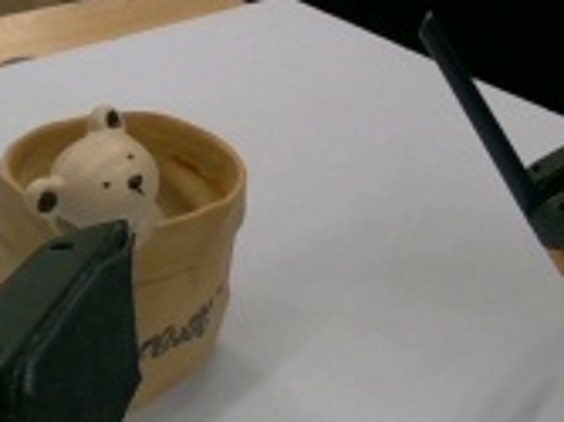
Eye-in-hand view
Measured from the camera, the point at [126, 167] is 18.9 cm away.
The point at [292, 315] and the point at [143, 302] are 9.9 cm apart.
The z-distance from the camera to the point at [143, 302] is 21.8 cm.
